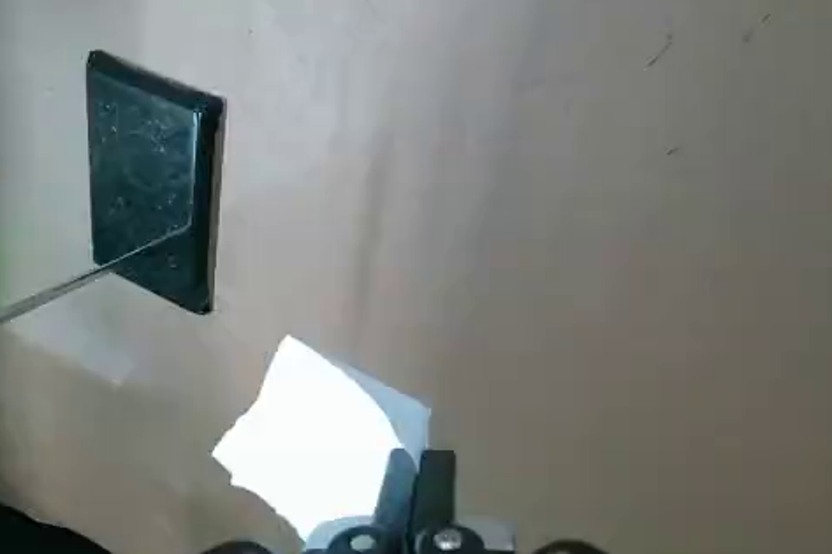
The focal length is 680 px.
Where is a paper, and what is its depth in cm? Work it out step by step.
Position in the image: (322, 428)
Edges: (278, 513), (366, 374)
Apparent size = √((366 − 278)² + (513 − 374)²) = 165 px
Real size ≈ 4.1 cm
Distance = focal length × real size / apparent size = 680 × 4.1 / 165 = 16.9 cm
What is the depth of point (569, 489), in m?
0.542
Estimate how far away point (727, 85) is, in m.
0.389
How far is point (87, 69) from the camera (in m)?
0.559
